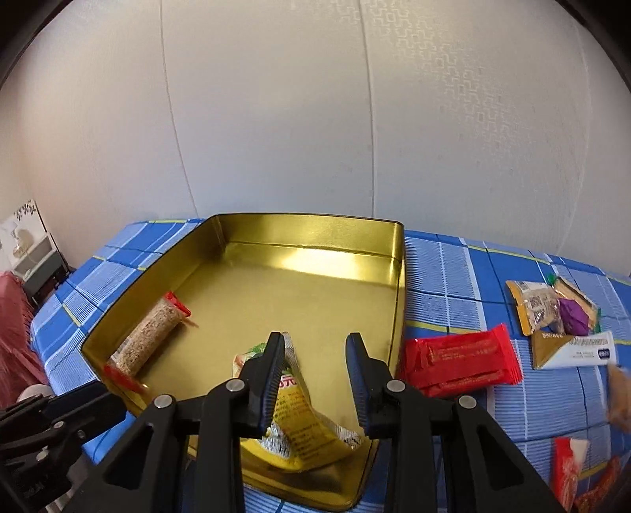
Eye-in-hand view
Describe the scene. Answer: A shiny gold tray sits on a blue checked cloth, with a yellow packet and a clear-wrapped snack inside it. More packets, including a red one, lie on the cloth to the right. Open black gripper jaws reach in from the bottom, and a pale panelled surface rises behind.
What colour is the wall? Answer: Off-white
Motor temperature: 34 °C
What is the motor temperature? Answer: 34 °C
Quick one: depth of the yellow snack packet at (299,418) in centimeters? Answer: 12.3 cm
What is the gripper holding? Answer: Nothing; its jaws are open
